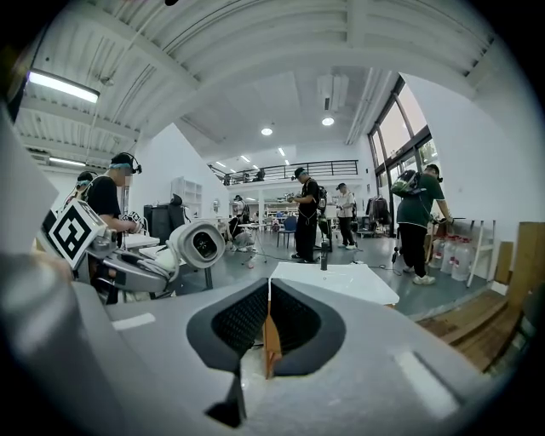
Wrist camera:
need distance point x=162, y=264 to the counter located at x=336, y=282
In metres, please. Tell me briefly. Just about 0.72 m.
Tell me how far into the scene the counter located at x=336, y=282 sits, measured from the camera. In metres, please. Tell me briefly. About 0.59 m.
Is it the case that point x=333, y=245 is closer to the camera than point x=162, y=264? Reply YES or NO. NO
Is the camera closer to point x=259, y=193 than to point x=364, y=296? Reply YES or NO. NO
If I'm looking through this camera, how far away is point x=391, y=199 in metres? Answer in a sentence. I'd say 3.31 m.
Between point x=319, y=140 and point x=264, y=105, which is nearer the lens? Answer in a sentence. Point x=264, y=105 is closer to the camera.
